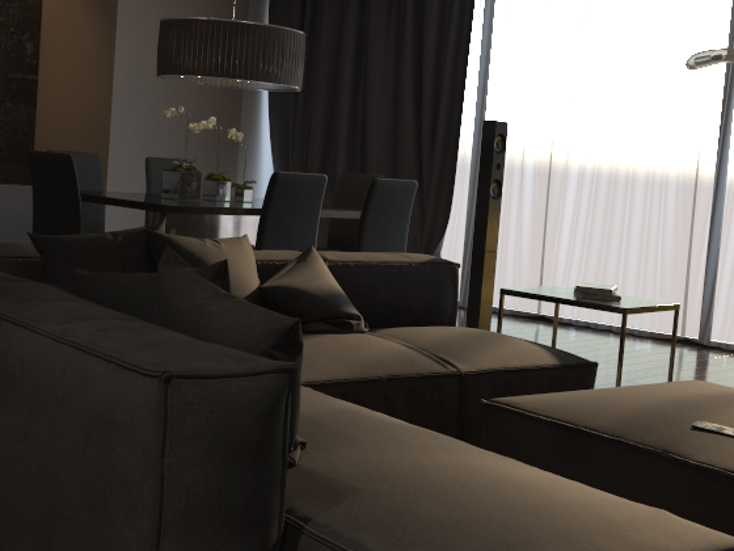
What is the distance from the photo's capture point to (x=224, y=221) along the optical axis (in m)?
6.41

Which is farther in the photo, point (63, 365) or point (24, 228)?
point (24, 228)

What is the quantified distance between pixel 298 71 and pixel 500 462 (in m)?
4.10

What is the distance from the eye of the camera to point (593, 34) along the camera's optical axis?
8015 mm

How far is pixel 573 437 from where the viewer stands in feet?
10.1

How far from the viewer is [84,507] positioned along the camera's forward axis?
2019 millimetres

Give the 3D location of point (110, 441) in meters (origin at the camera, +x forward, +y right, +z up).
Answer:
(1.98, -0.43, -0.28)

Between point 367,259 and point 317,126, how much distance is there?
473 cm

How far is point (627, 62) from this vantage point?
7.85 m

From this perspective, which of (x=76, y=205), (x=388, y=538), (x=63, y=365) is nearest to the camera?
(x=388, y=538)

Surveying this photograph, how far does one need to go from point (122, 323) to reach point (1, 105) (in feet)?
23.1

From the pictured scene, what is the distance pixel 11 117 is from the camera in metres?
8.86

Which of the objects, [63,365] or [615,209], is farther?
[615,209]

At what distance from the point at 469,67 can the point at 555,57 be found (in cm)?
74

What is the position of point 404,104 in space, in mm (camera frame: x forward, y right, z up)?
(8727, 287, 1300)

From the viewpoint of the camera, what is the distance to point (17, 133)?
8.92m

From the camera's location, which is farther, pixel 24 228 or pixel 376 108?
pixel 376 108

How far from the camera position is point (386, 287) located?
4534mm

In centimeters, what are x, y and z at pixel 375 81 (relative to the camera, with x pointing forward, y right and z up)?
(887, 7, 149)

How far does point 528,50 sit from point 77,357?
668cm

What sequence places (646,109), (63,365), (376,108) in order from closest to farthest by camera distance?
(63,365) → (646,109) → (376,108)

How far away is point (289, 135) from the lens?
9.58 meters

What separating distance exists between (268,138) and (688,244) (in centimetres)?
375
